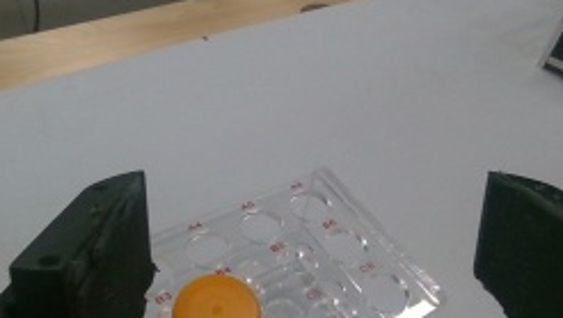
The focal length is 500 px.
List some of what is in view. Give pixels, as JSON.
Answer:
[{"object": "see-through acrylic tray", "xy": [351, 300]}]

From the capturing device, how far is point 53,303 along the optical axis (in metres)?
0.062

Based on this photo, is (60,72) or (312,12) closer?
(60,72)

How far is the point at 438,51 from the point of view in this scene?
0.456m

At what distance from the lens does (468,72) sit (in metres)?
0.437

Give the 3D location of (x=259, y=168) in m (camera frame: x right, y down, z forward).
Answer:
(-0.014, 0.006, 0.323)

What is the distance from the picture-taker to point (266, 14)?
0.514 meters

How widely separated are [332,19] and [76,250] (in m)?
0.444

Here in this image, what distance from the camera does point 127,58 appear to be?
0.395 m

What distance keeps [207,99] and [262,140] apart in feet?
0.189

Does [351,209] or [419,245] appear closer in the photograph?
[351,209]

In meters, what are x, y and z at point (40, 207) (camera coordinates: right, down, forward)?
(-0.139, 0.028, 0.279)

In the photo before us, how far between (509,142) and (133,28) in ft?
1.112

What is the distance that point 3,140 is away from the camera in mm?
314

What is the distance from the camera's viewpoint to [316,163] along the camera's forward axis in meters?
0.333

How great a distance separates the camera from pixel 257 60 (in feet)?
1.357

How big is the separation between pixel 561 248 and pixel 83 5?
2000 mm
